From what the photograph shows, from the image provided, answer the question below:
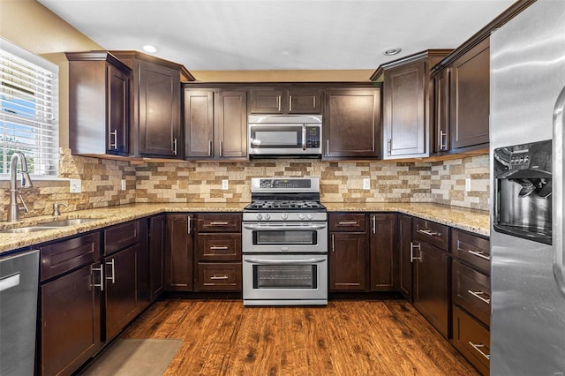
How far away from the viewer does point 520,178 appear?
1.05 meters

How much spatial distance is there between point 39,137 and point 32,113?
186mm

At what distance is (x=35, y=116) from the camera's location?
213 centimetres

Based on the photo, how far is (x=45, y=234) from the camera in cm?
141

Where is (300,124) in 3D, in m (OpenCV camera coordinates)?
(0.20, -0.71, 3.04)

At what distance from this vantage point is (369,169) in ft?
11.1

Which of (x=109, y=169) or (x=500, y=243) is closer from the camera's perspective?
(x=500, y=243)

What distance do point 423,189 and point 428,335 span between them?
5.83 feet

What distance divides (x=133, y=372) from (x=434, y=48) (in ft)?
12.5

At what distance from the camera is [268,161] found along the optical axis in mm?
3377

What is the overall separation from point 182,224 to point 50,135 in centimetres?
131

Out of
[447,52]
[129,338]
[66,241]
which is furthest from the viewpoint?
[447,52]

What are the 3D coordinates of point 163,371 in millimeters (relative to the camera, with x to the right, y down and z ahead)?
(-769, 1186, 1769)

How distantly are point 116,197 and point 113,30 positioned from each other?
5.43 feet

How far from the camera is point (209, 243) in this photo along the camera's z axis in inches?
109

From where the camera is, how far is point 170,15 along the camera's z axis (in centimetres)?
228

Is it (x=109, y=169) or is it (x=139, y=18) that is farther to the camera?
(x=109, y=169)

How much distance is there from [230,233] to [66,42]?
2220 mm

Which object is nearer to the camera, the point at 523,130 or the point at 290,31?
the point at 523,130

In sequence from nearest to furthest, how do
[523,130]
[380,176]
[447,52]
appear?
[523,130], [447,52], [380,176]

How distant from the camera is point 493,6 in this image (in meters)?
2.16

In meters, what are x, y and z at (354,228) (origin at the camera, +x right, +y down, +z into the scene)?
(0.73, 0.41, 2.75)

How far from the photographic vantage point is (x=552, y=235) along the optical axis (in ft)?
3.01
